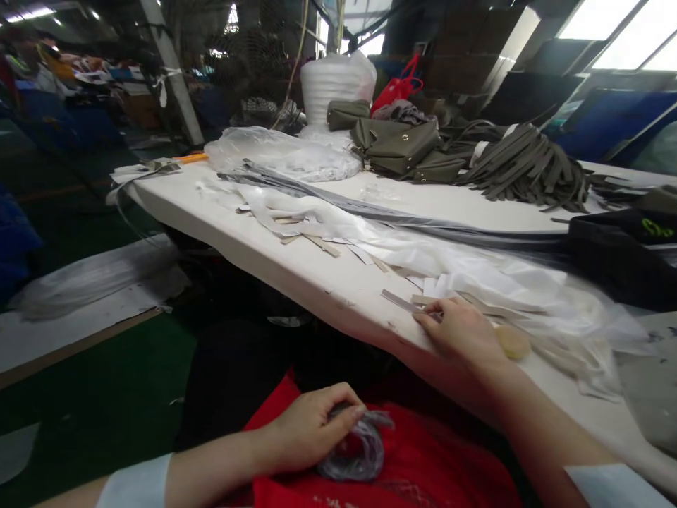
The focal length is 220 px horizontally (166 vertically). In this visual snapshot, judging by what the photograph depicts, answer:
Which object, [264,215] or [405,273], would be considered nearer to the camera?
[405,273]

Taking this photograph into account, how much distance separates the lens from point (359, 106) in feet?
3.366

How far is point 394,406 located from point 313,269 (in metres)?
0.368

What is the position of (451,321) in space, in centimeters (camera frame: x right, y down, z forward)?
(15.6, 12.5, 32.5)

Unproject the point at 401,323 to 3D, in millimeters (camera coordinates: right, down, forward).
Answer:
(105, 156, 384)

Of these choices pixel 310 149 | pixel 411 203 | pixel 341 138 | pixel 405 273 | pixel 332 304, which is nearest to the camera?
pixel 332 304

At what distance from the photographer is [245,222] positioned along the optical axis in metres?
0.563

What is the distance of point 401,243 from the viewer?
540 millimetres

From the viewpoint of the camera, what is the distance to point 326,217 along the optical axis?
0.558 m

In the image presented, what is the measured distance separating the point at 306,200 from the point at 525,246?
55.8 centimetres

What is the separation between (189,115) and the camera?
0.808 meters

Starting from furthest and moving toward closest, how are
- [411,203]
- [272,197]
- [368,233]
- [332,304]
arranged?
[411,203] > [272,197] > [368,233] > [332,304]

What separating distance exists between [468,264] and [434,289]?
0.434ft

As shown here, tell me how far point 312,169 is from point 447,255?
59.9cm

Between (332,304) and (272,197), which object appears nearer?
(332,304)

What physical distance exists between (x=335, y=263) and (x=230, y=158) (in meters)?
0.681

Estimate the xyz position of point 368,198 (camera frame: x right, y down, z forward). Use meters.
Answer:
(0.093, -0.234, 0.717)

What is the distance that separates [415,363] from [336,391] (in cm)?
19.9

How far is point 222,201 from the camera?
0.633m

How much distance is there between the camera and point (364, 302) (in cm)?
40.8

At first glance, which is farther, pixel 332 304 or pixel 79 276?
pixel 79 276

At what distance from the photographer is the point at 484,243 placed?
0.582m

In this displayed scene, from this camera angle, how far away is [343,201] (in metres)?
0.662
